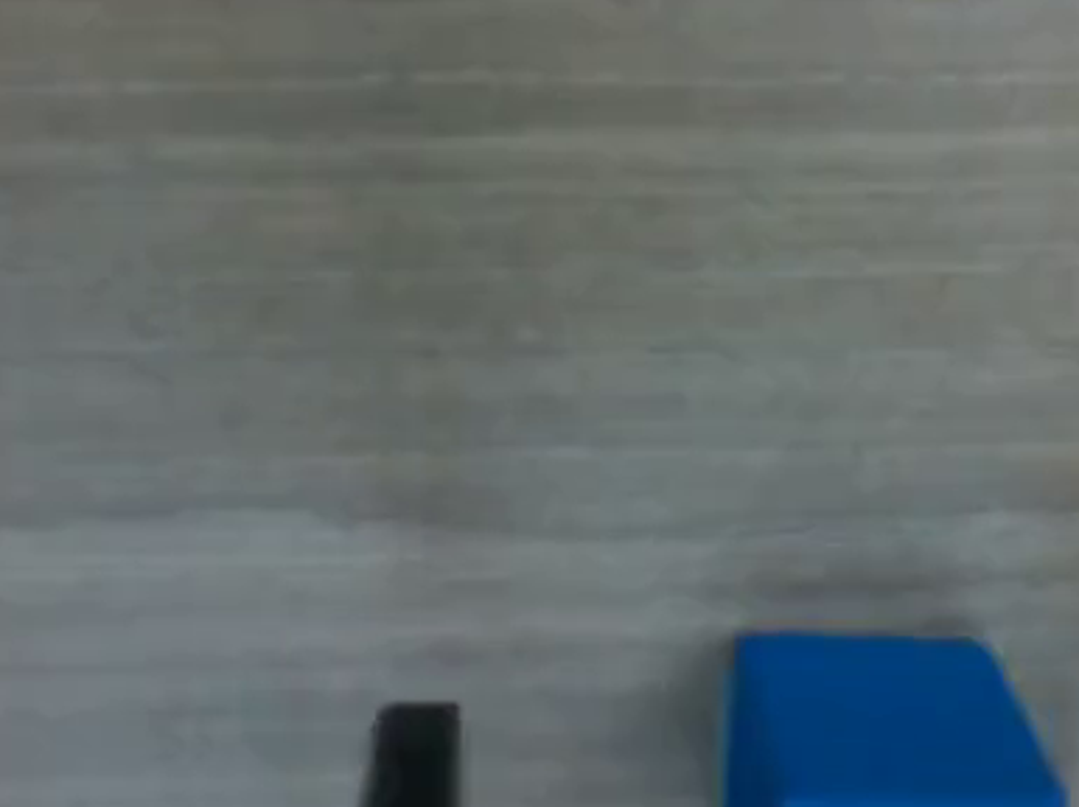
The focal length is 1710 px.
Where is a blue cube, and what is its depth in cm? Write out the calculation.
Location: (875, 743)
Opposite edges: (727, 743), (1038, 743)
Apparent size = 1038 − 727 = 311 px
Actual size ≈ 3.0 cm
Distance = focal length × actual size / apparent size = 1710 × 3.0 / 311 = 16.5 cm
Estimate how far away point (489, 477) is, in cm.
16.7
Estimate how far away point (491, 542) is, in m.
0.169
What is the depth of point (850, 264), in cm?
16.1
